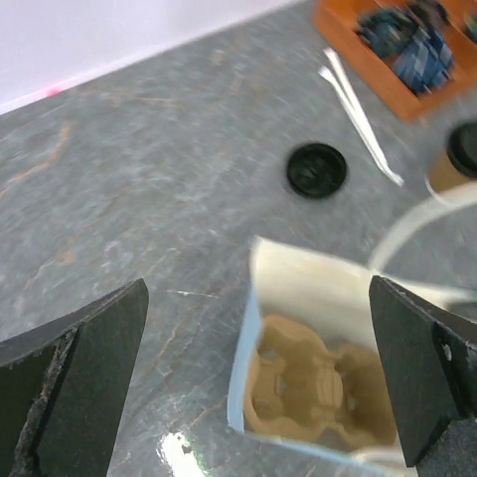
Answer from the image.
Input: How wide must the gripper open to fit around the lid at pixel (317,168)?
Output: Around 8.6 centimeters across.
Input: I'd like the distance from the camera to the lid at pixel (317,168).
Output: That's 57.5 centimeters.
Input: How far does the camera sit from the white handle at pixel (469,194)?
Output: It's 54.0 centimeters away.
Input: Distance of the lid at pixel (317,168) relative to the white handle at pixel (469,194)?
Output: Just about 21.5 centimeters.
